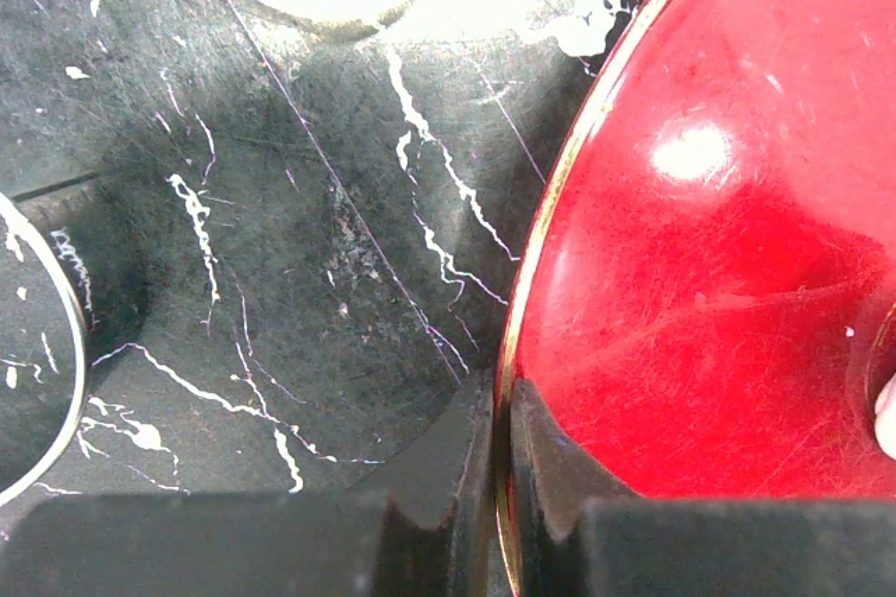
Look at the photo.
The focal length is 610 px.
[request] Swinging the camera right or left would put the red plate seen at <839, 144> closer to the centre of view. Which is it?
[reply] Right.
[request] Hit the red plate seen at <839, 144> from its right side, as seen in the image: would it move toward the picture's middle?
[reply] Yes.
